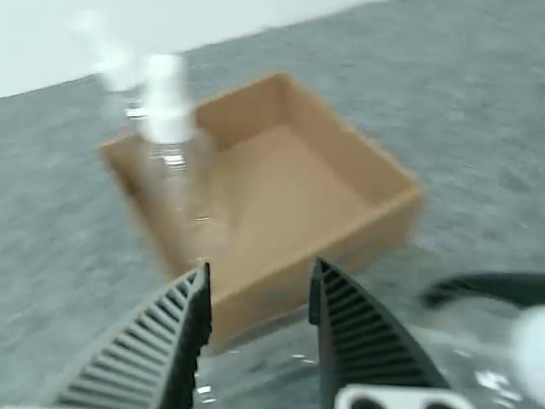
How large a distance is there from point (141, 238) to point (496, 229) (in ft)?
0.787

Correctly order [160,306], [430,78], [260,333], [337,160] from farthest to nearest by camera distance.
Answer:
1. [430,78]
2. [337,160]
3. [260,333]
4. [160,306]

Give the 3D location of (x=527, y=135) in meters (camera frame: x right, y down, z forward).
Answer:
(0.195, -0.053, 0.347)

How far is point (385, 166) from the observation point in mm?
289

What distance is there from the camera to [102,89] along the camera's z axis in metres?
0.458

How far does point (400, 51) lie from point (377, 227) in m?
0.273

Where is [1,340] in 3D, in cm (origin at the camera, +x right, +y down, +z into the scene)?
(-17.5, 8.8, 28.2)

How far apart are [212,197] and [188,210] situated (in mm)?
31

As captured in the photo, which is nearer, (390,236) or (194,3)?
(390,236)

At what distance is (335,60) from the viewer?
468 millimetres

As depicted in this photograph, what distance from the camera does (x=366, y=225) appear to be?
25.9 centimetres

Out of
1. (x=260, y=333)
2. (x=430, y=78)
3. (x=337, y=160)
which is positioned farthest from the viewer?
(x=430, y=78)

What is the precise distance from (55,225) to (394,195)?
0.247 m

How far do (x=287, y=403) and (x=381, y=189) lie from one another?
0.147 metres

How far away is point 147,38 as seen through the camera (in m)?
0.513

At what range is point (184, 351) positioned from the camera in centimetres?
10.0

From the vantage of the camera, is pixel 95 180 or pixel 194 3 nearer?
pixel 95 180

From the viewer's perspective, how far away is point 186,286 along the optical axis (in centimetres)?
11.8

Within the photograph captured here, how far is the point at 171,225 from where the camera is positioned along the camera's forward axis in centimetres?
32.7

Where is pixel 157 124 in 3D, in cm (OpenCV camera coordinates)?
(-6.2, -4.3, 23.8)

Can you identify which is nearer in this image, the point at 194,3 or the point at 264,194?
the point at 264,194

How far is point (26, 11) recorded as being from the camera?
0.450 metres

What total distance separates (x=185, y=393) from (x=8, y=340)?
23.9cm
